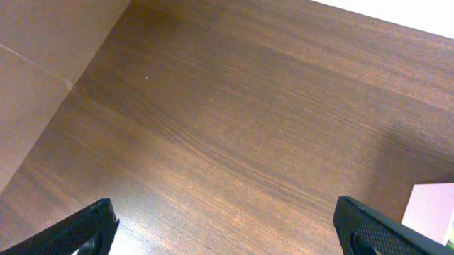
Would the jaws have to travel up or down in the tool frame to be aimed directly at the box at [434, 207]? Down
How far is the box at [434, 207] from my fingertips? Roughly 370 mm
